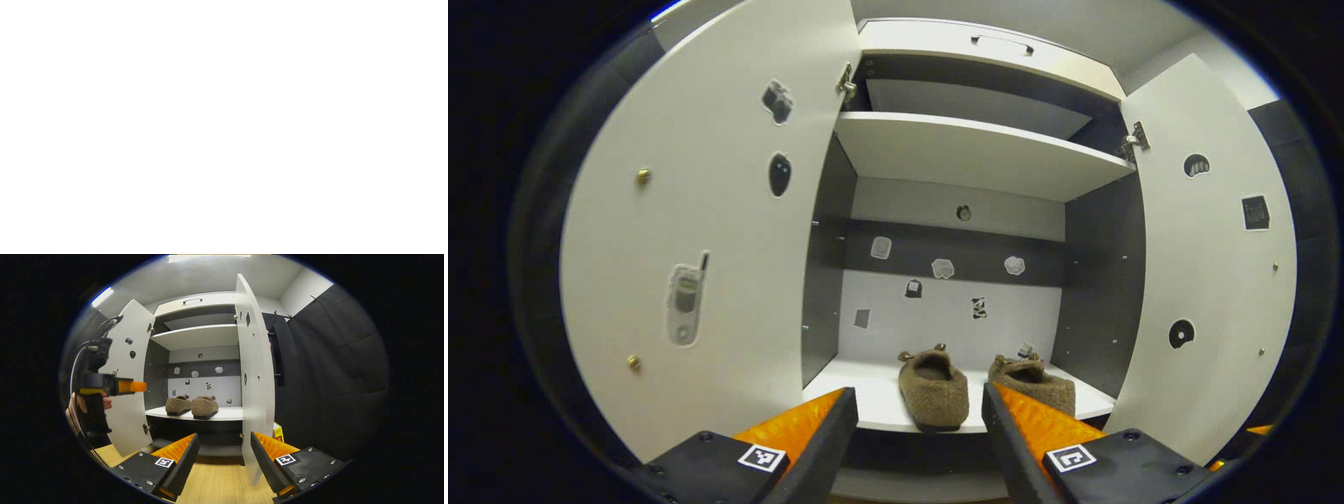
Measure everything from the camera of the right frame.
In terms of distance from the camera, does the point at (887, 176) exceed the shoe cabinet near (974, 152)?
Yes.
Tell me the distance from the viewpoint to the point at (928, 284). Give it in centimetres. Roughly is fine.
57 centimetres.
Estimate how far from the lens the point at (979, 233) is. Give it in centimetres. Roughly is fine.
58 centimetres.
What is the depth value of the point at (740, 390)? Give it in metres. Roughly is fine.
0.17 metres.
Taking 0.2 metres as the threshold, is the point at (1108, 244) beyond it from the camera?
Yes.
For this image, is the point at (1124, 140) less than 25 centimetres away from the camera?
No.
